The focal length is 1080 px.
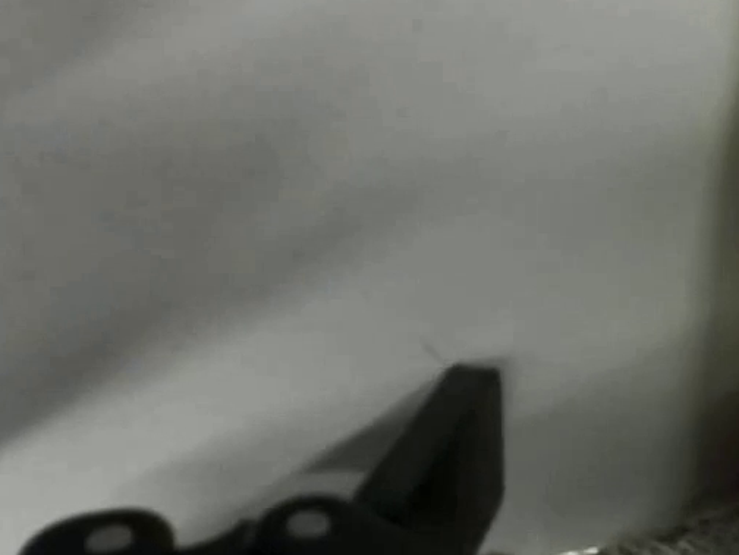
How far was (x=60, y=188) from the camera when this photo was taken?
115 mm

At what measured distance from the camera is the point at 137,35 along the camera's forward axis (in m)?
0.11

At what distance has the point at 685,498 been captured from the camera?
177mm

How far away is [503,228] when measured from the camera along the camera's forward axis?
13.7 centimetres

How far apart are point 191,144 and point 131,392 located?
0.100 ft

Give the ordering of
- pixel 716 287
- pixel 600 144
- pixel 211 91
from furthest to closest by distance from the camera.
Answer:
pixel 716 287 > pixel 600 144 > pixel 211 91

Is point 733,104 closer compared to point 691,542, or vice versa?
point 733,104

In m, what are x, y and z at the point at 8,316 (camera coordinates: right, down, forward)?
(-0.037, 0.004, 0.120)

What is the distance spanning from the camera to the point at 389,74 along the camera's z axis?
4.77 inches

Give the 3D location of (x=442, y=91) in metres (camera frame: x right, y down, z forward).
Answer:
(0.008, -0.022, 0.125)

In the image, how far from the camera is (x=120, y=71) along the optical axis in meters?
0.11

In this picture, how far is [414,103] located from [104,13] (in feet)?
0.11

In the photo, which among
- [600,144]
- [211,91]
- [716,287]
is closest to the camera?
[211,91]

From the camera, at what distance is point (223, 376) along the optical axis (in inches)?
5.22

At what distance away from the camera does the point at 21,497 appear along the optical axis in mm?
131

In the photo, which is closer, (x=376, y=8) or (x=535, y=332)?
(x=376, y=8)

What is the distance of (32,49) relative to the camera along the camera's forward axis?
108 mm

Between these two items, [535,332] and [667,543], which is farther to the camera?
[667,543]

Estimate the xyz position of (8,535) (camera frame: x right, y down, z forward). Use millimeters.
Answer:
(-40, 29, 133)

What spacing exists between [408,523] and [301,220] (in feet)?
0.12

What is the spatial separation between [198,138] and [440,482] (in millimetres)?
48

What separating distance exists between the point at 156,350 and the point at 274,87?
0.03 meters
